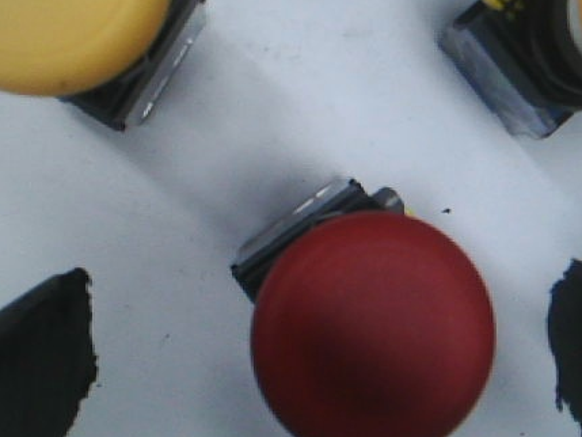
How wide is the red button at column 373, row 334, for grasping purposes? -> Best guess: 3.8 centimeters.
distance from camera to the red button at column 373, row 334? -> Estimated at 10.0 centimeters.
